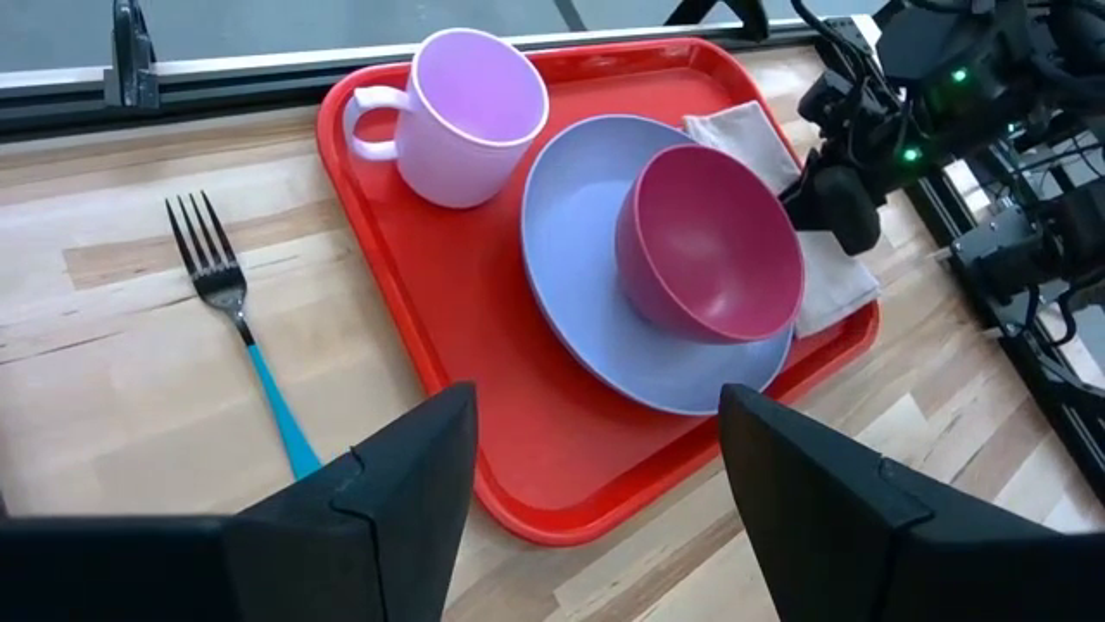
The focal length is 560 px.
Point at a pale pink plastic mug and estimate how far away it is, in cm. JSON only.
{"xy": [473, 101], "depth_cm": 38.6}
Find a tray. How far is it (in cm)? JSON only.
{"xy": [584, 455], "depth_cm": 38.6}
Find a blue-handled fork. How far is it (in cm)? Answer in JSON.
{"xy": [213, 270], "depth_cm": 32.2}
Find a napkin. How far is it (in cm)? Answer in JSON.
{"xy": [734, 130], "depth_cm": 56.8}
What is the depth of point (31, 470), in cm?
26.7
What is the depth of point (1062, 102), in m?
0.363
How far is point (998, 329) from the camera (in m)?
0.646
